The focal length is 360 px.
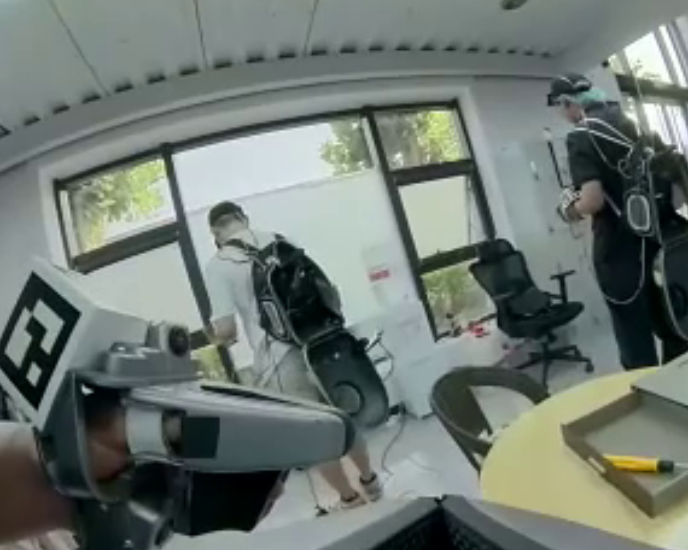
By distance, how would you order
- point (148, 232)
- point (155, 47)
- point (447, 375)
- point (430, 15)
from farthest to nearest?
point (148, 232) → point (430, 15) → point (155, 47) → point (447, 375)

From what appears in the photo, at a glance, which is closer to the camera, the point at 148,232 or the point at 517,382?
the point at 517,382

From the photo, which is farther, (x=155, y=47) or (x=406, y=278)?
(x=406, y=278)

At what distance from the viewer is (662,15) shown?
2060mm

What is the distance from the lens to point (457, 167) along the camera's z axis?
3356 millimetres

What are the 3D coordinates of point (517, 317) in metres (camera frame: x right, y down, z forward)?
(1.245, 0.290, 2.427)

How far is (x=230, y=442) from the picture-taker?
159 millimetres

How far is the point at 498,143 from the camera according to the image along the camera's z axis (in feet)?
10.360

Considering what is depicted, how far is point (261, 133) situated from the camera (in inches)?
120.78

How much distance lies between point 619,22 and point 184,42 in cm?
350.4

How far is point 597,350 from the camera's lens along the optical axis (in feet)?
7.636

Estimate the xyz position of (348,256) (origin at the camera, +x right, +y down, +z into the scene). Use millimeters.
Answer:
(37, -153, 3111)

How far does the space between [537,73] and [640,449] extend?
3.951 meters

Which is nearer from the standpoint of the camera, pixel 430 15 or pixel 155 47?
pixel 155 47

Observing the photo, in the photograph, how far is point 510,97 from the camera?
3.228 meters

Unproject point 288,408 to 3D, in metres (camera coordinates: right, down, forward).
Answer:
(-0.028, 0.062, 0.169)

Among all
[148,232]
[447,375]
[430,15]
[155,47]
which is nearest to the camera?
[447,375]

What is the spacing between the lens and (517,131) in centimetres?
320.9

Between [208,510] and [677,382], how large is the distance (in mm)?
692

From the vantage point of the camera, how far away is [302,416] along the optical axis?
6.58 inches

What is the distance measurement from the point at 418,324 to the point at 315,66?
2.118 m

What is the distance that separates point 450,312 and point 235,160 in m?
2.240

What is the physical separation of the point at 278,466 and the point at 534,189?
3014mm
